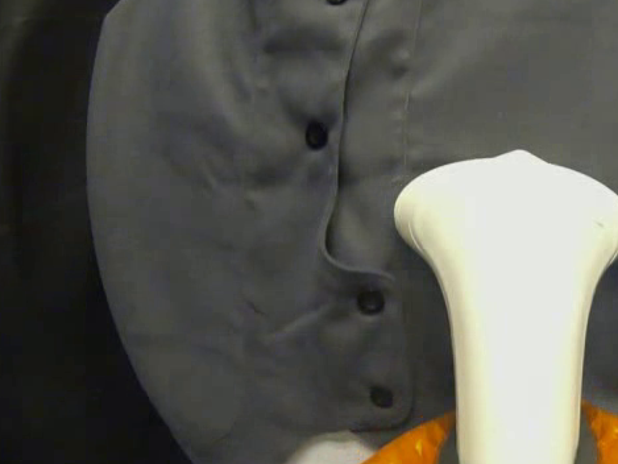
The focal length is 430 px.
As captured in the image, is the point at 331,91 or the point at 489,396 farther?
the point at 331,91

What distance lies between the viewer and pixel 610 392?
8.25 inches

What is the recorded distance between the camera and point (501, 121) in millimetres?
210

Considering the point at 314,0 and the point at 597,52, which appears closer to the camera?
the point at 597,52

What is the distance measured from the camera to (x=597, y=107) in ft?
0.599

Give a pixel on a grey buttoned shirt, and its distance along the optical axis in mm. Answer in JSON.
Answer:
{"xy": [402, 85], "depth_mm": 231}

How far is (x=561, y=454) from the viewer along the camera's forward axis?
0.273 feet

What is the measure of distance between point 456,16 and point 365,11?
55mm

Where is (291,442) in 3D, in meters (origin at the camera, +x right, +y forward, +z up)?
(-0.032, 0.306, -0.181)

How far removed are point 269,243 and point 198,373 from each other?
0.459 ft

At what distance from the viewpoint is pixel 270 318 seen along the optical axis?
0.289 m

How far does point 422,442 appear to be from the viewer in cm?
10.9

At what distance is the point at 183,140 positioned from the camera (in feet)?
0.952

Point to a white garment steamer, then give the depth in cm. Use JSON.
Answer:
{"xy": [514, 297], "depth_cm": 11.0}

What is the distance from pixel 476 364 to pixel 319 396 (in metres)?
0.198

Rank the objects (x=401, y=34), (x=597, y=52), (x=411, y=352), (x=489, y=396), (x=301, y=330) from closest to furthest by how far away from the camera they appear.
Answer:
(x=489, y=396)
(x=597, y=52)
(x=401, y=34)
(x=411, y=352)
(x=301, y=330)

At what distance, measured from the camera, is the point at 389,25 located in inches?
8.90

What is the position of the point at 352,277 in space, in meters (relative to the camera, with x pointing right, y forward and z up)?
(0.026, 0.259, -0.031)
